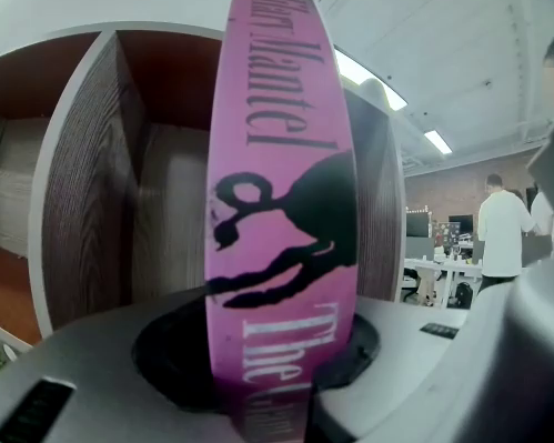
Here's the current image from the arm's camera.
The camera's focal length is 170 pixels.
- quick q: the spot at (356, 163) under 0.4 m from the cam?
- Yes
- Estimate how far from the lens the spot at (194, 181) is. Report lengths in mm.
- 185 mm
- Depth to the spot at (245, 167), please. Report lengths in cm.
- 5.4 cm
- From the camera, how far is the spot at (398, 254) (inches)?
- 5.7 in
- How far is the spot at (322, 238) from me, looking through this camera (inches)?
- 2.3 in
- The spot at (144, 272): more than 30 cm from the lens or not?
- No
